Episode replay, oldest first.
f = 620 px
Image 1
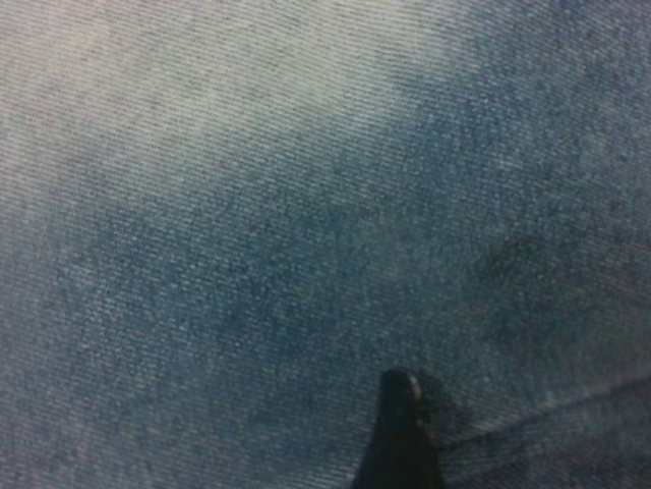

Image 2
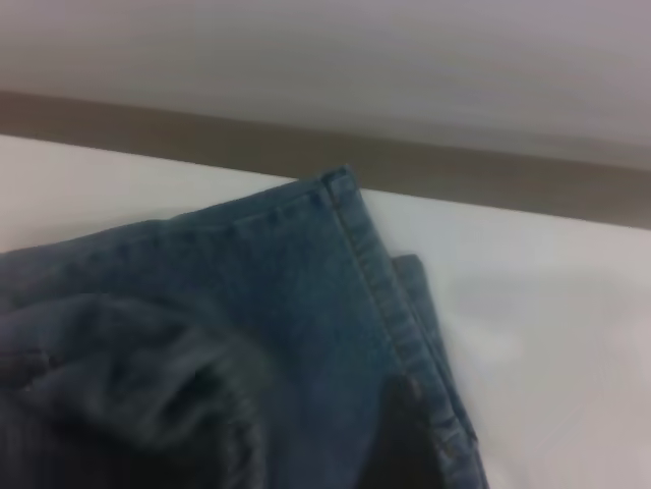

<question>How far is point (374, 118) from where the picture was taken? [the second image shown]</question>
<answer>474 mm</answer>
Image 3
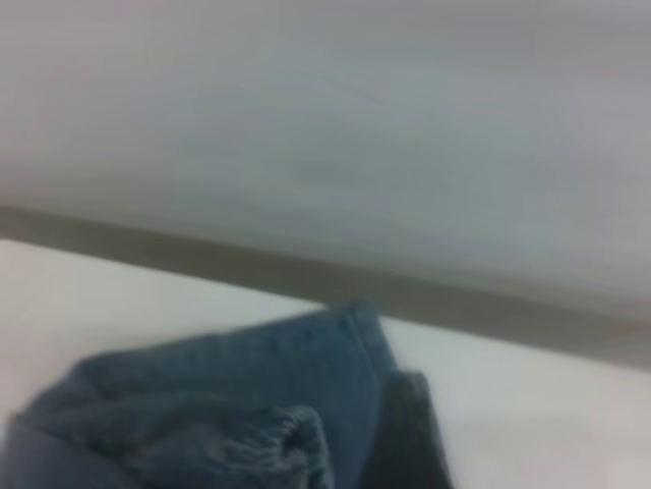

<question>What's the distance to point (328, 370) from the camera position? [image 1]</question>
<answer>121 mm</answer>
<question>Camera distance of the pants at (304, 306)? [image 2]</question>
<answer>411 mm</answer>
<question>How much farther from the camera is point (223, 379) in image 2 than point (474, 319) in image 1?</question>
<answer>271 mm</answer>
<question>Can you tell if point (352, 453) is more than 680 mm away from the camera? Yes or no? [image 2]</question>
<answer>No</answer>
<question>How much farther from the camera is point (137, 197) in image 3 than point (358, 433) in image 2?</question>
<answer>212 mm</answer>
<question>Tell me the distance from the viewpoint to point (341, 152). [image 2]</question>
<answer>499 mm</answer>
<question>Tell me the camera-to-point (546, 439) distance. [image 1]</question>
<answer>113 mm</answer>
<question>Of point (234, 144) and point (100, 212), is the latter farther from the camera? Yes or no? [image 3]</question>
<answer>Yes</answer>
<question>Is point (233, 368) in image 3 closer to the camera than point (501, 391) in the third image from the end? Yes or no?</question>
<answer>No</answer>
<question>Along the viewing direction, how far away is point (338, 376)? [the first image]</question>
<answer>120 mm</answer>
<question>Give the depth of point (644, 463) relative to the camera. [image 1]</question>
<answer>110 mm</answer>
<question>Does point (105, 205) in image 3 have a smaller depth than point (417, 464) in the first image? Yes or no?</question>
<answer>No</answer>
